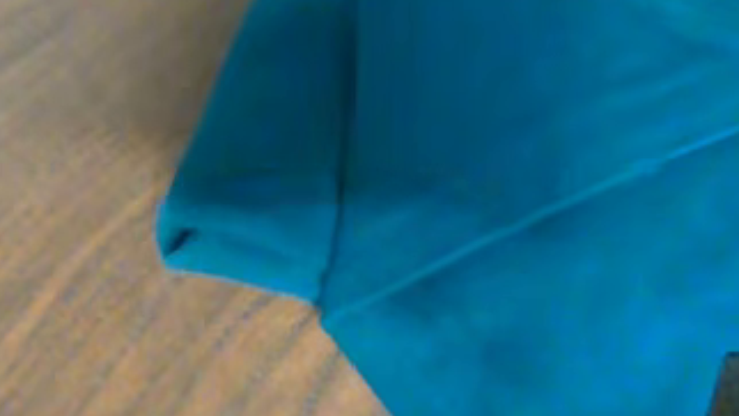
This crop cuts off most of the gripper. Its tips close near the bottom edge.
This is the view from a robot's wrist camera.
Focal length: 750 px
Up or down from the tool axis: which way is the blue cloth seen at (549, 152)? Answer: down
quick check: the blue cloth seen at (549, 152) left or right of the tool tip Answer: right
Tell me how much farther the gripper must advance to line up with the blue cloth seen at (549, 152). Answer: 11.8 cm
